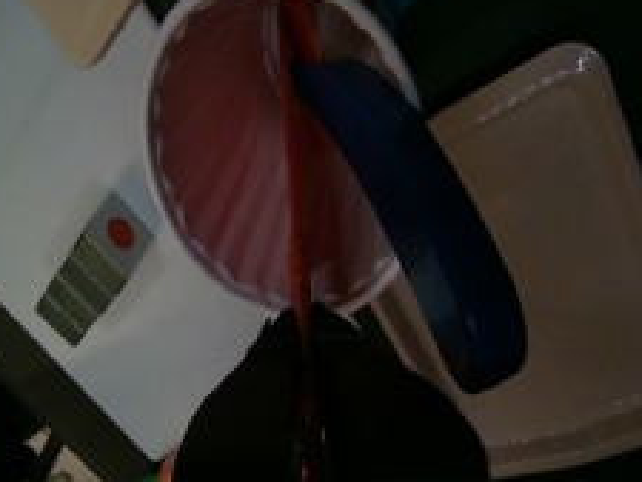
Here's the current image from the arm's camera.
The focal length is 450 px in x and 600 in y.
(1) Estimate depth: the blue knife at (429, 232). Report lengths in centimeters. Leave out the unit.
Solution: 11.6
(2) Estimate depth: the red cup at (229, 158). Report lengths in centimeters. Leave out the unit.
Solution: 21.2
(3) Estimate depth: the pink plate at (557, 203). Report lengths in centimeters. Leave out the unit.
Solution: 24.8
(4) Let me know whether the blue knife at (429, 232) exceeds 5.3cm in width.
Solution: Nope.
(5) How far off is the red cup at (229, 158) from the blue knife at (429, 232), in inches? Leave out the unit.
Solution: 4.7
